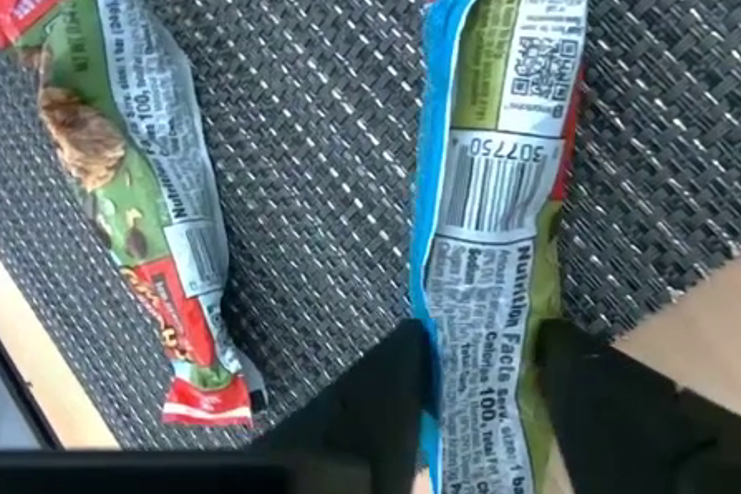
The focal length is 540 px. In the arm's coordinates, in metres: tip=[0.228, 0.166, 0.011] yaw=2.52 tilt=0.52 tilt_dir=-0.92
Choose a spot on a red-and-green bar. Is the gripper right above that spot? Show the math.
Red-and-green bar: at (131, 196)
Where the gripper would land: (484, 338)
Offset right in the image: about -0.094 m
Offset up in the image: about 0.025 m
Image right, in the arm's axes = (cos(yaw), sin(yaw)) = (cos(2.52), sin(2.52)) = (-0.813, 0.582)
Image up, in the arm's axes = (-sin(yaw), cos(yaw)) = (-0.582, -0.813)
Move = offset right * image right + offset up * image up = -0.094 * (-0.813, 0.582) + 0.025 * (-0.582, -0.813) = (0.062, -0.075) m
New position = tip + move = (0.228, 0.166) + (0.062, -0.075) = (0.290, 0.091) m
Length of the move = sqrt(0.062^2 + (-0.075)^2) = 0.097 m
Lined up (within 0.02 m)? 0.097 >= 0.02, so no
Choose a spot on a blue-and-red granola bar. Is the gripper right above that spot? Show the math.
Blue-and-red granola bar: at (483, 231)
Where the gripper would land: (484, 338)
Offset right in the image: about 0.005 m
Offset up in the image: about 0.024 m
Image right, in the arm's axes = (cos(yaw), sin(yaw)) = (cos(2.52), sin(2.52)) = (-0.813, 0.582)
Image up, in the arm's axes = (-sin(yaw), cos(yaw)) = (-0.582, -0.813)
Move = offset right * image right + offset up * image up = 0.005 * (-0.813, 0.582) + 0.024 * (-0.582, -0.813) = (-0.018, -0.017) m
New position = tip + move = (0.228, 0.166) + (-0.018, -0.017) = (0.210, 0.149) m
Length of the move = sqrt((-0.018)^2 + (-0.017)^2) = 0.025 m
Lined up (within 0.02 m)? 0.025 >= 0.02, so no
